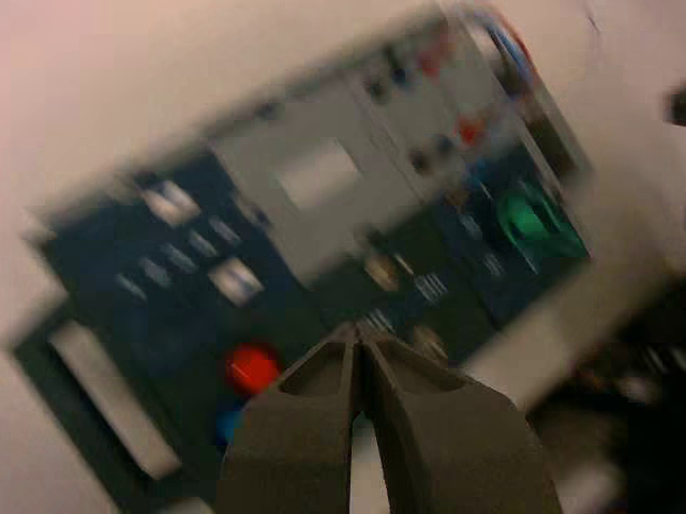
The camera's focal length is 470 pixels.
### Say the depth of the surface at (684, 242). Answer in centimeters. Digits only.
48.6

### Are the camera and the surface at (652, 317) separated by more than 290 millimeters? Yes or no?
Yes.

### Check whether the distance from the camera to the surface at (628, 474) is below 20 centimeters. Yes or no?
No.

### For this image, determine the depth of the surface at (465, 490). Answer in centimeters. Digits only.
6.9

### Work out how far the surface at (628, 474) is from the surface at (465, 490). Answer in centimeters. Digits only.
44.6

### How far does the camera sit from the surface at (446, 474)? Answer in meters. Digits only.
0.070

